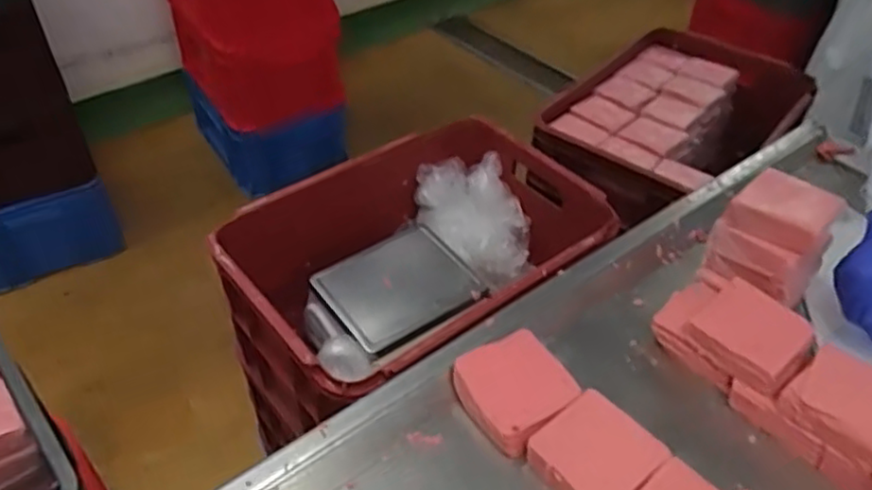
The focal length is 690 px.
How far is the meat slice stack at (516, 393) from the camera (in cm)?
64.9
